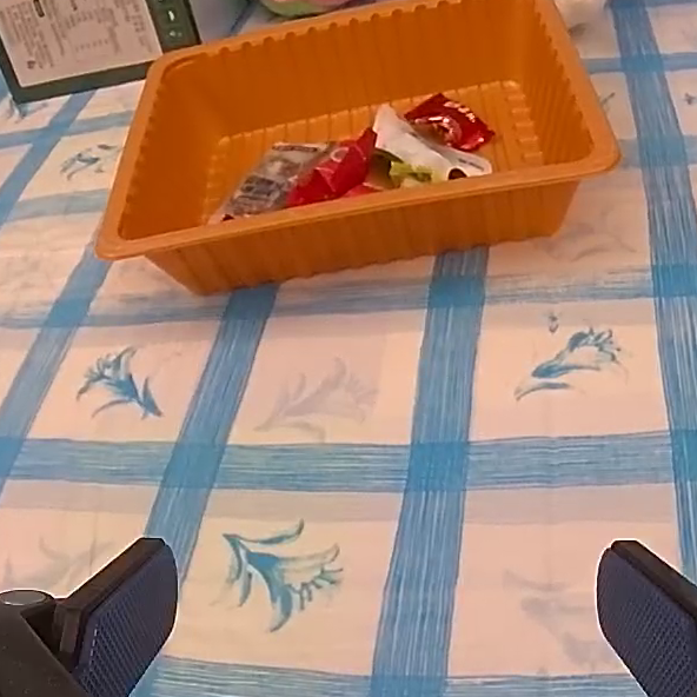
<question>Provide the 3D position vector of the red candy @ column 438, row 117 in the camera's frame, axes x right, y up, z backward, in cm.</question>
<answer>(3.2, 14.3, -53.7)</answer>
